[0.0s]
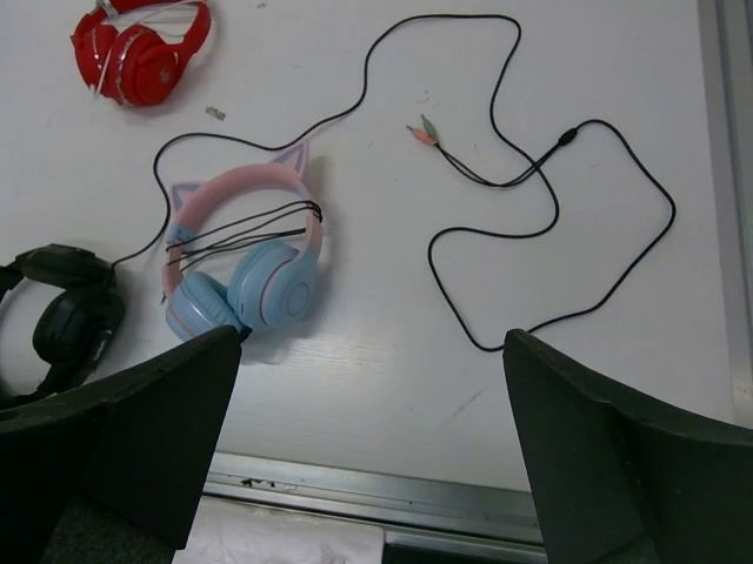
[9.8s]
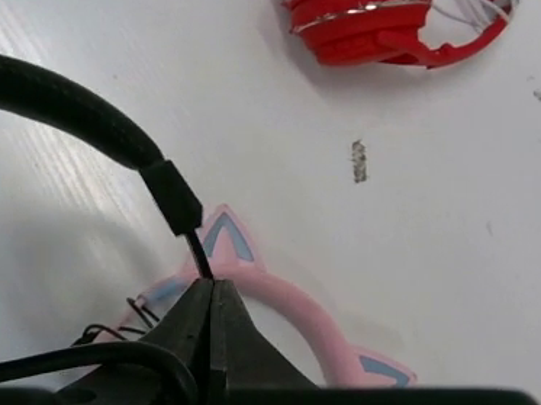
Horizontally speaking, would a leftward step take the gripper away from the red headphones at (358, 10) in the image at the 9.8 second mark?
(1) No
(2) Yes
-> 2
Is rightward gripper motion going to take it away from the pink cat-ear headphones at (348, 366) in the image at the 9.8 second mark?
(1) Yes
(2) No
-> 2
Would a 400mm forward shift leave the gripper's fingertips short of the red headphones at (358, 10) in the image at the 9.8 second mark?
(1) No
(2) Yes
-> 1
